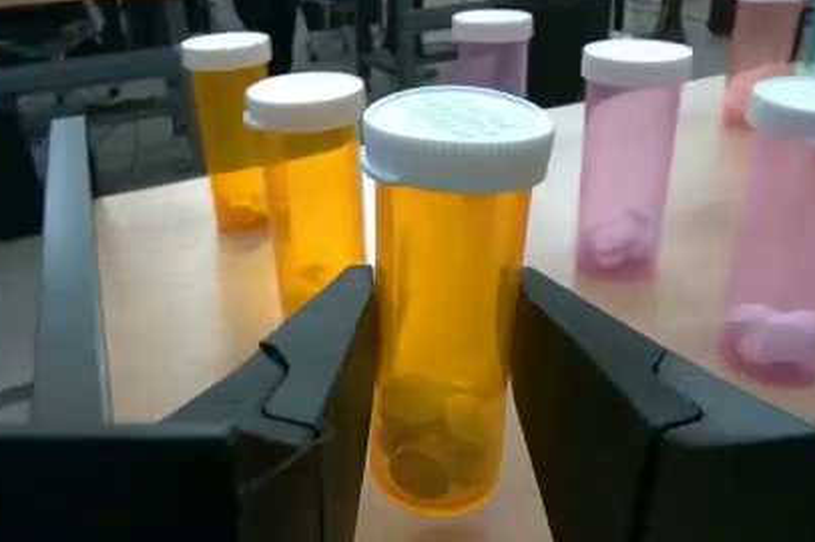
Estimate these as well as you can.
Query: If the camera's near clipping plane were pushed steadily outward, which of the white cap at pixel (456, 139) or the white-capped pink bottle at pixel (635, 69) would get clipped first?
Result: the white cap
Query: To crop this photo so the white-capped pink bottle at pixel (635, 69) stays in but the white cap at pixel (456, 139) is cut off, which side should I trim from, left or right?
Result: left
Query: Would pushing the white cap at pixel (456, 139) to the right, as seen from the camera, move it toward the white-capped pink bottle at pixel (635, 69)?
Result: yes
